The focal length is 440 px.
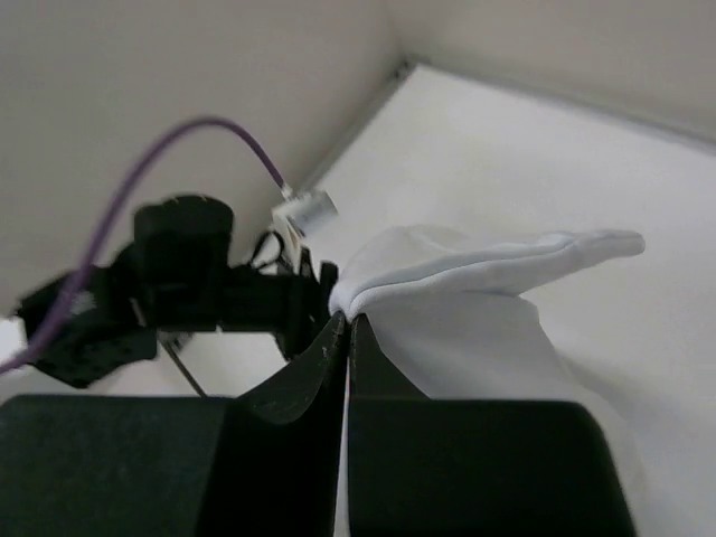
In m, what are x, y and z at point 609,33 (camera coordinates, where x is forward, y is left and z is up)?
(0.534, -0.297, 0.286)

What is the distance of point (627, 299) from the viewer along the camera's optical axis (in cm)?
53.3

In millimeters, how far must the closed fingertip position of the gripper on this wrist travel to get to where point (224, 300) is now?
256

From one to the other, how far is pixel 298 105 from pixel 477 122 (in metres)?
0.310

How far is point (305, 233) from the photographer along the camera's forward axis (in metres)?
0.388

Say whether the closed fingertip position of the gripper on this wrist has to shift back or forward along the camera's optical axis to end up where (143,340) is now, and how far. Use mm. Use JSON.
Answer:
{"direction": "forward", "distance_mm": 186}

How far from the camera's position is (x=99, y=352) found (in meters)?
0.318

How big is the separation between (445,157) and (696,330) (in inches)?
16.75

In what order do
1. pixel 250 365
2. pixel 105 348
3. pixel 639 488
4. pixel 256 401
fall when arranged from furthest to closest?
pixel 250 365 → pixel 639 488 → pixel 105 348 → pixel 256 401

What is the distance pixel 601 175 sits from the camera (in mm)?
613

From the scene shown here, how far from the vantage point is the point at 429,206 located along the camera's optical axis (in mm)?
703

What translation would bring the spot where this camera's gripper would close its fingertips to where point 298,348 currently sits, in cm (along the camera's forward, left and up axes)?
(24.0, 5.6, -5.5)

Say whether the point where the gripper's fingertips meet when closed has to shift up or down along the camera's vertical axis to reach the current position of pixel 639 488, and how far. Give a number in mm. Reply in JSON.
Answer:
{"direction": "down", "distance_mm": 211}

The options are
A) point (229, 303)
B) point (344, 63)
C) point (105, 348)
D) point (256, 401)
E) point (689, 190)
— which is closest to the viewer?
point (256, 401)

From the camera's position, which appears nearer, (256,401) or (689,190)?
(256,401)

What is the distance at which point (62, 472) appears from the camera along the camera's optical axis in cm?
3.1

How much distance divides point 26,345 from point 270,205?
54.9 centimetres

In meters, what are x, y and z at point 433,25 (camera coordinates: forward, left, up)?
(0.738, -0.111, 0.407)

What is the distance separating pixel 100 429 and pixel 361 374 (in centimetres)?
6.3

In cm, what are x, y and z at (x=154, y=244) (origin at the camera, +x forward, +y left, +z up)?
(31.9, 15.6, 1.5)

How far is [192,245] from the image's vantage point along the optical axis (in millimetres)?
337

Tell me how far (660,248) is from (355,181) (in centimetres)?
47.6

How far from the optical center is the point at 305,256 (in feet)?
1.341

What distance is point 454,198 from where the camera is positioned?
0.690m

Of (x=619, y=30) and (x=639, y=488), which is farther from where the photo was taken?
(x=619, y=30)

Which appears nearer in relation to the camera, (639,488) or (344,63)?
(639,488)

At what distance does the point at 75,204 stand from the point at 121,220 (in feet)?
0.212
